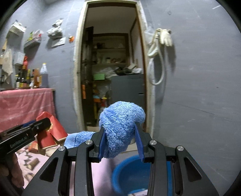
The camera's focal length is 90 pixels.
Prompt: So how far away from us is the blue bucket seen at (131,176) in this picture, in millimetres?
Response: 326 mm.

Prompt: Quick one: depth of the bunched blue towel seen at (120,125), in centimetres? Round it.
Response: 11 cm.

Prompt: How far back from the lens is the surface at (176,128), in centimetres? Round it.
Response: 64 cm.

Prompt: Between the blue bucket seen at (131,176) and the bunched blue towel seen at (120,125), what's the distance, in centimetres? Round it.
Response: 40 cm.

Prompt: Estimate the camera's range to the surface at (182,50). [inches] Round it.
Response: 19 in.

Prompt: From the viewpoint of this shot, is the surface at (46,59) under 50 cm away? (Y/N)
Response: N.

